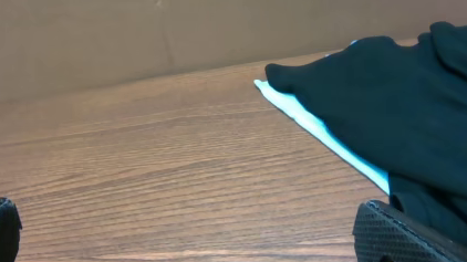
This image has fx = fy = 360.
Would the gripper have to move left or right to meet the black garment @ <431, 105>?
right
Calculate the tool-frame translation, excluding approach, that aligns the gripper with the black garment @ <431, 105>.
27.3 cm right, 11.4 cm down
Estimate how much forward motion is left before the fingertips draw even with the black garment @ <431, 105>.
around 28.6 cm
